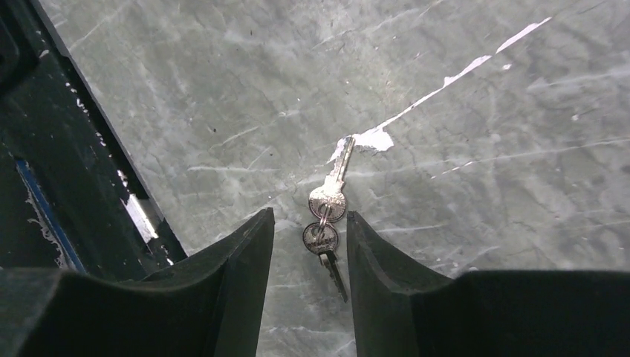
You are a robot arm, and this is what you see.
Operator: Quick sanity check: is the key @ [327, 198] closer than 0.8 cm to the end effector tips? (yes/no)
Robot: no
